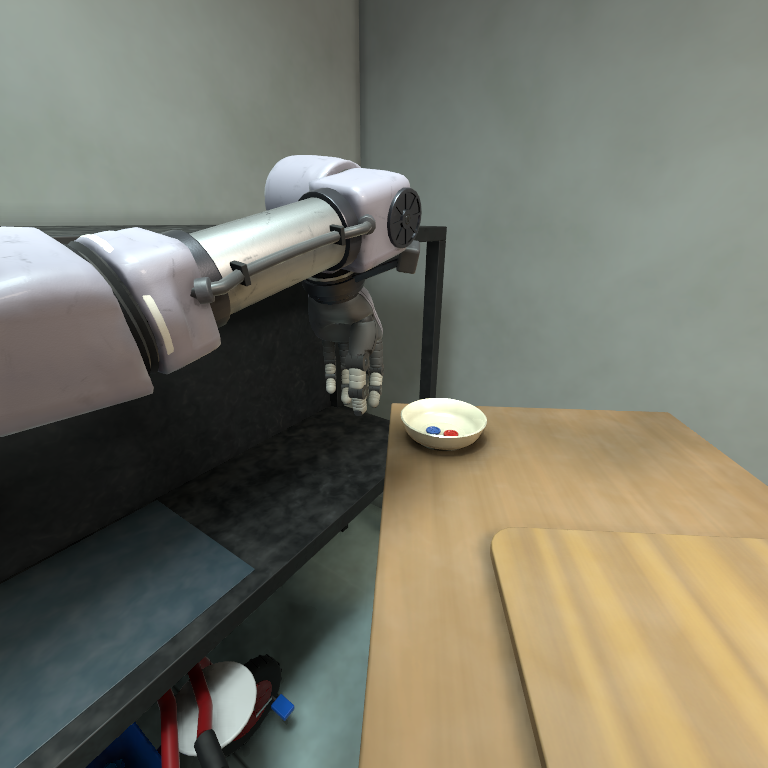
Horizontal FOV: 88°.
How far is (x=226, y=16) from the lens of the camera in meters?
0.89

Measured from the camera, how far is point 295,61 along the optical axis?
106.4cm

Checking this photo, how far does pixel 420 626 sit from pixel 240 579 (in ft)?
1.93

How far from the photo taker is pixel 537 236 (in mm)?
1124

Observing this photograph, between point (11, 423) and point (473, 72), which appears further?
point (473, 72)

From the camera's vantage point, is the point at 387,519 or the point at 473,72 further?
the point at 473,72

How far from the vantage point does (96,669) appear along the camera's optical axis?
61.5 cm

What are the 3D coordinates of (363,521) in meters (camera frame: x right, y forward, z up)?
(-0.092, 1.774, -0.616)

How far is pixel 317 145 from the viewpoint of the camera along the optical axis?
46.86 inches

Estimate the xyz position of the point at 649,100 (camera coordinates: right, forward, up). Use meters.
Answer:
(0.606, 0.904, 0.647)

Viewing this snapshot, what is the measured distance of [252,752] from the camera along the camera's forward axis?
3.298 feet

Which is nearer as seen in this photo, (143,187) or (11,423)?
(11,423)

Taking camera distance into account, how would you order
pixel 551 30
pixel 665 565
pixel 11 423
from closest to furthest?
pixel 11 423 → pixel 665 565 → pixel 551 30

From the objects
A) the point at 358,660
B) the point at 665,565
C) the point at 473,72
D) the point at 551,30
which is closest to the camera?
the point at 665,565

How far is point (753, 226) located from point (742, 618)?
3.106 ft

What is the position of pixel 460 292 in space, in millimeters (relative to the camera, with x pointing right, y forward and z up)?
(252, 1306, 302)

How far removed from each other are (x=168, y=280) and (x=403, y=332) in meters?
1.32

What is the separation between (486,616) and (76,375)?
319 millimetres

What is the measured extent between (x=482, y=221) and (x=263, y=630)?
1.48 metres

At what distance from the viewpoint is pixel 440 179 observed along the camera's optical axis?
122.7cm

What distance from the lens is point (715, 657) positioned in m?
0.28

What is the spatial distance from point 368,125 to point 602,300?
925 mm

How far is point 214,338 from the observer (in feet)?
0.69
